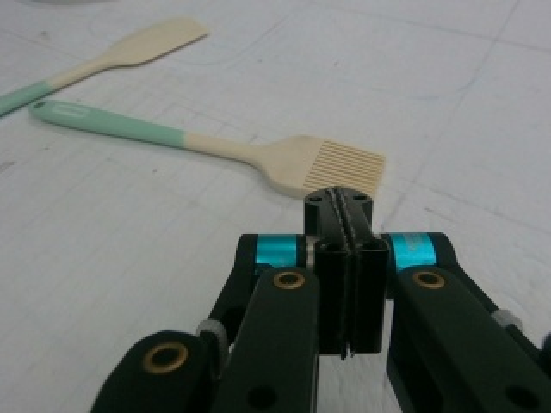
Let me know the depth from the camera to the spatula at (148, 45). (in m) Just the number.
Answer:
0.256
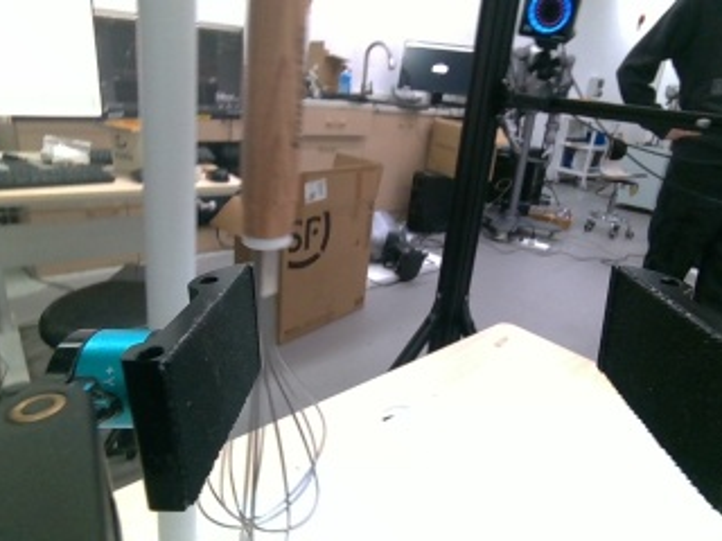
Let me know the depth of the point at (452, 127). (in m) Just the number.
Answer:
3.453
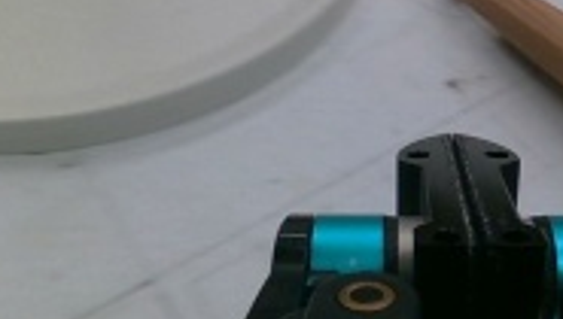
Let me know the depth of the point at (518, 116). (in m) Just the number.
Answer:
0.189
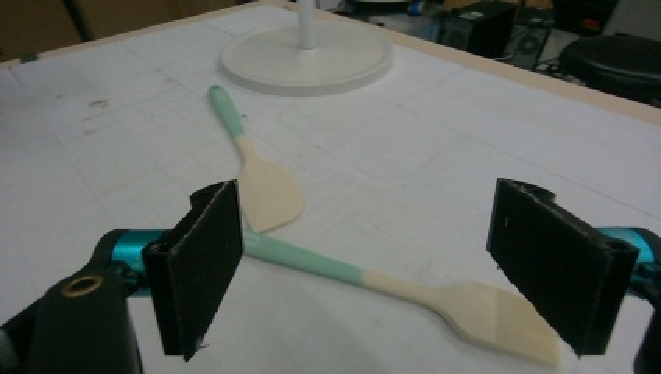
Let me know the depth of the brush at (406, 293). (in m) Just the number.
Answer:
0.179
